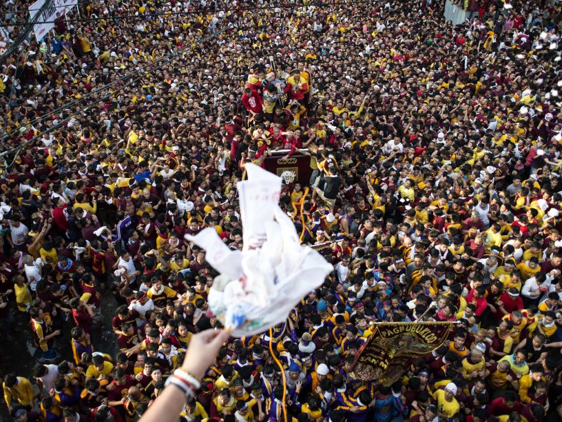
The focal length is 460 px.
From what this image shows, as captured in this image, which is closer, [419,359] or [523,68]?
[419,359]

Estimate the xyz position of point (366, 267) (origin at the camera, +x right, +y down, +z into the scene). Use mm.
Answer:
(1287, 850, 6967)

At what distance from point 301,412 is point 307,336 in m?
0.83

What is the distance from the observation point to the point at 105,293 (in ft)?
26.3

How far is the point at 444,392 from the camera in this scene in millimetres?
4995

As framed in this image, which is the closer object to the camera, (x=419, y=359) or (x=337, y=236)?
(x=419, y=359)

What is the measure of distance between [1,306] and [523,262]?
24.9ft

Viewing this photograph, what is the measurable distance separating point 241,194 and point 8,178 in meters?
8.25

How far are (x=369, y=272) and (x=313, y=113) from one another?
5406 millimetres

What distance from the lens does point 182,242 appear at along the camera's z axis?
25.5 feet

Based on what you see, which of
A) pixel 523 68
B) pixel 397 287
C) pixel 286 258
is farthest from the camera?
pixel 523 68

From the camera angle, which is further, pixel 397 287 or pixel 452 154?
pixel 452 154

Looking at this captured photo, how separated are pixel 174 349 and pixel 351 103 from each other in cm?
943

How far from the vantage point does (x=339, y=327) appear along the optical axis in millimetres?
5935

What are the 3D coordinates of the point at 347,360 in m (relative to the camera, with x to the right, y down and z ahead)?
(0.77, 1.74, 5.36)

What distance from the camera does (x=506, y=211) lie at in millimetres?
8147

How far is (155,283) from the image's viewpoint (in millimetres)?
6306

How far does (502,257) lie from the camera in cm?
705

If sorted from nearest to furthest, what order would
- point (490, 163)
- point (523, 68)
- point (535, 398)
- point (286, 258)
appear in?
point (286, 258), point (535, 398), point (490, 163), point (523, 68)

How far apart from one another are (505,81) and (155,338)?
1325 centimetres

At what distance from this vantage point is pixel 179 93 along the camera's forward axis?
47.5 ft

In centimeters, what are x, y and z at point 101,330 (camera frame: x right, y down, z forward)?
(-287, 191, 736)

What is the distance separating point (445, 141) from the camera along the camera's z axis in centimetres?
1082
